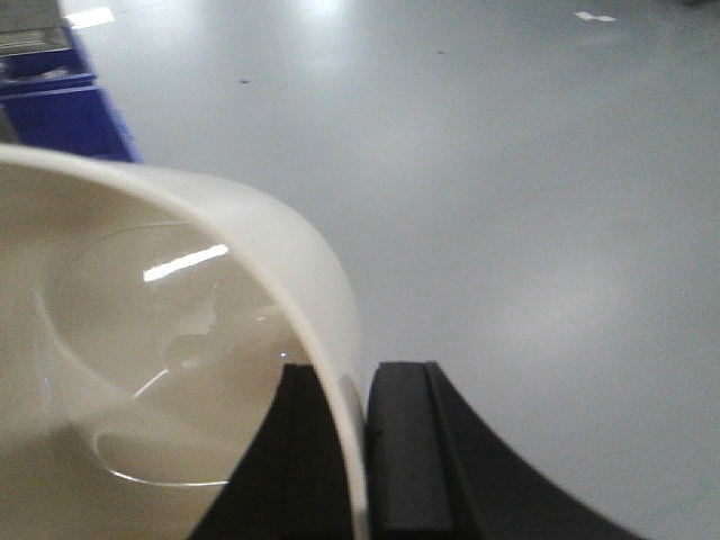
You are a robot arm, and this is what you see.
(1) Tell me if the white bin @ (170, 339) is farther away than the spot at pixel (699, 133).
Solution: No
(2) Give me the depth of the spot at pixel (307, 244). Report lengths in centimeters.
Solution: About 15.3 cm
(3) Depth to the spot at pixel (694, 260), please. Report lengths in centimeters.
Solution: About 141.3 cm
(4) Is the distance from the camera to the spot at pixel (453, 478) smaller than the distance from the camera to the spot at pixel (548, 443)?
Solution: Yes
(5) which one closer to camera, the spot at pixel (230, 117) or the spot at pixel (79, 187)?
Solution: The spot at pixel (79, 187)
(6) How far apart, point to point, are the spot at pixel (694, 260) and the spot at pixel (453, 478) (centimeters)?
Solution: About 157.5 cm
